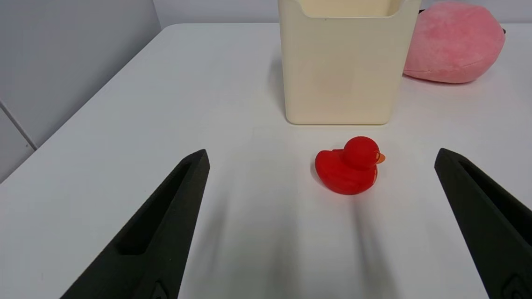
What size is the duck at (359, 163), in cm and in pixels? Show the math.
Actual span ≈ 5.3 cm
Edges: (321, 179), (382, 154)
Apparent span = sqrt((382 - 321)^2 + (179 - 154)^2) = 66 px
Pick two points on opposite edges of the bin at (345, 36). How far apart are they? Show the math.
Actual span ≈ 10.9 cm
Edges: (282, 62), (404, 62)
Apparent span = 404 - 282 = 122 px
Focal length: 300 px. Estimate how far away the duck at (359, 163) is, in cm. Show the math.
Distance = focal length * actual span / apparent span = 300 * 5.3 / 66 = 24.1 cm
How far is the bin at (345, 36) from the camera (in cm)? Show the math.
Distance = focal length * actual span / apparent span = 300 * 10.9 / 122 = 26.8 cm
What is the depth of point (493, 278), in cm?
8.5
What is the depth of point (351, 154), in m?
0.237
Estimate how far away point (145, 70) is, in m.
0.433
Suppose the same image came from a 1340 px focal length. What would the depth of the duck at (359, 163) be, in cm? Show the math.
Distance = focal length * actual span / apparent span = 1340 * 5.3 / 66 = 107.6 cm
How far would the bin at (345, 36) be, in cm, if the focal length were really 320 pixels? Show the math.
Distance = focal length * actual span / apparent span = 320 * 10.9 / 122 = 28.6 cm
